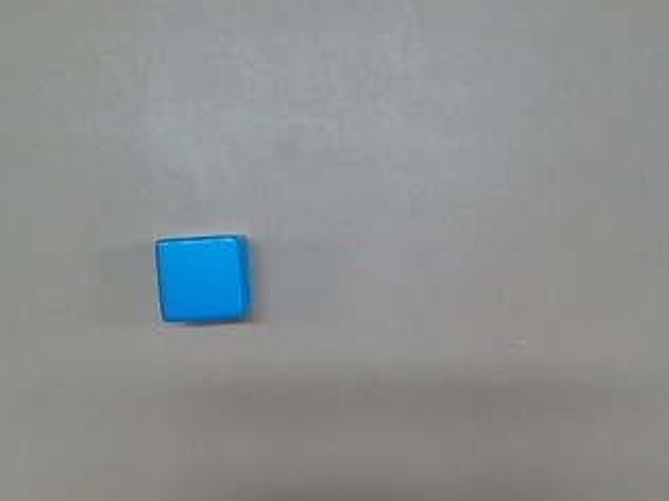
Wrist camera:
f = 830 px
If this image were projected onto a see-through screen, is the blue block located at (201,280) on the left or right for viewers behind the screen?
right
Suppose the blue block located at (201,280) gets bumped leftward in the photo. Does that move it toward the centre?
no
